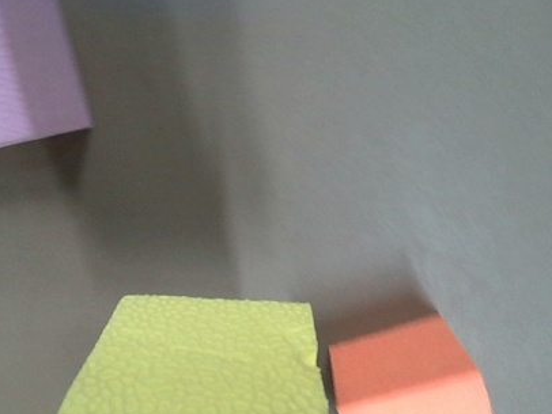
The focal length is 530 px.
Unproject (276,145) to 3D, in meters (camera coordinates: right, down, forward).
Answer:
(0.000, -0.028, 0.251)

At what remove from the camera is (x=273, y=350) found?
0.439 feet

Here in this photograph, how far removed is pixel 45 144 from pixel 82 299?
0.267 ft

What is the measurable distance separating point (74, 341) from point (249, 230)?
0.376 feet

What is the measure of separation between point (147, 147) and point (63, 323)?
107 mm

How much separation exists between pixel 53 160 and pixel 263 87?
0.108 m

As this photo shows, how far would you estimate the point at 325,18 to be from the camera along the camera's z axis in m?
0.240

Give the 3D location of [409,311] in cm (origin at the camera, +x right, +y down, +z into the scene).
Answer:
(6.7, 5.3, 26.4)

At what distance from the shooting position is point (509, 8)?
0.780ft

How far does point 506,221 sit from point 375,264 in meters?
0.063

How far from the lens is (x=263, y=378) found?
0.122 m

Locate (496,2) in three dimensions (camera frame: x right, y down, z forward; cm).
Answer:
(9.4, -8.7, 23.7)

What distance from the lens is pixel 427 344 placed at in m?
0.245

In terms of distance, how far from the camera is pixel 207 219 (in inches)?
10.17

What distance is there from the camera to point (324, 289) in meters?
0.263

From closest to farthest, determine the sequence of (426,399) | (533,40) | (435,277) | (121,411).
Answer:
1. (121,411)
2. (426,399)
3. (533,40)
4. (435,277)

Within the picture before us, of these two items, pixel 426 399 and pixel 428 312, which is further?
pixel 428 312

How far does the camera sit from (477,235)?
256 mm

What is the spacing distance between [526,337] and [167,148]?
200 mm

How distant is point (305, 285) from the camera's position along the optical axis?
0.864 ft

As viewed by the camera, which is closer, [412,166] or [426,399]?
[426,399]

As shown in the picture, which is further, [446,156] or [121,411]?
[446,156]

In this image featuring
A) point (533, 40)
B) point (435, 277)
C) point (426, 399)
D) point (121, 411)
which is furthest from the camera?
point (435, 277)
